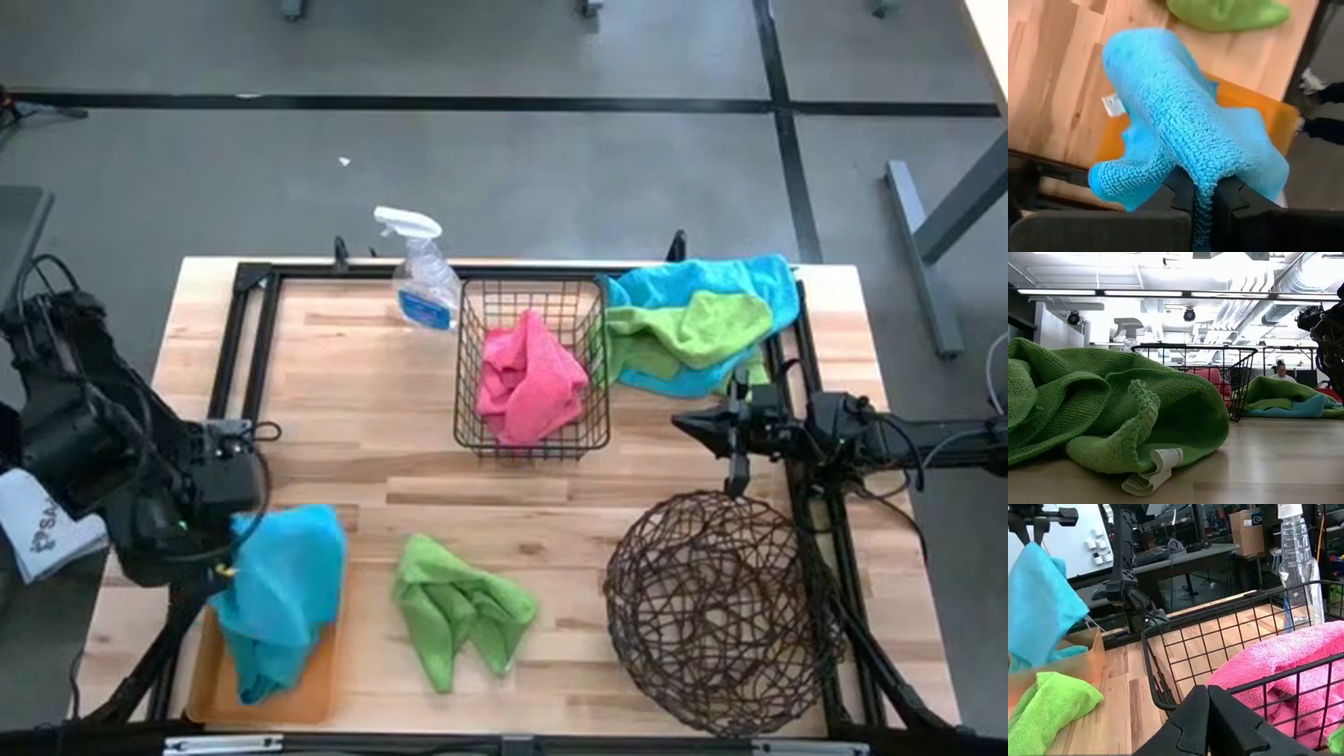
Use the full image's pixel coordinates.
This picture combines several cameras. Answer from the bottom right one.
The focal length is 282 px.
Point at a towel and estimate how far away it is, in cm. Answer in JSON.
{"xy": [1033, 600], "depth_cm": 51.6}
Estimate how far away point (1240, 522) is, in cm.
241.9
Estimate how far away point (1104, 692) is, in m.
0.533
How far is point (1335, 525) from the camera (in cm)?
267.1
